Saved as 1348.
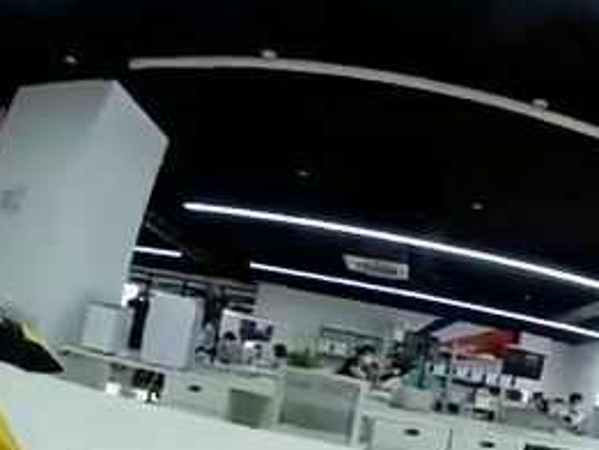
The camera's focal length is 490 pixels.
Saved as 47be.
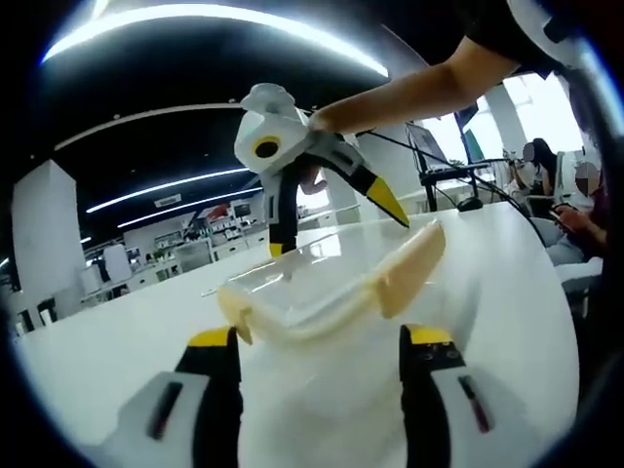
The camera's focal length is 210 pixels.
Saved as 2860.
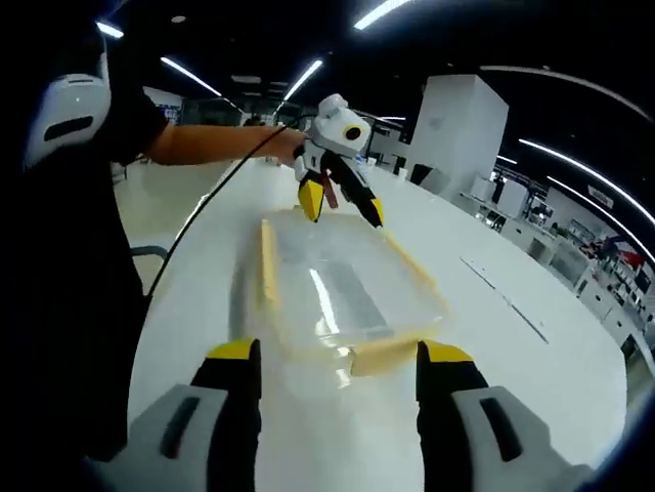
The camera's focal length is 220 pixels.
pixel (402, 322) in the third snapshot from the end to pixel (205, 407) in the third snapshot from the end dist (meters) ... 2.83
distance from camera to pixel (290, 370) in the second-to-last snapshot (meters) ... 0.14
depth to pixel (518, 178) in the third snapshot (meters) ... 3.97
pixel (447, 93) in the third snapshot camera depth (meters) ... 2.42
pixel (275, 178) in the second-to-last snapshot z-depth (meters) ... 0.23
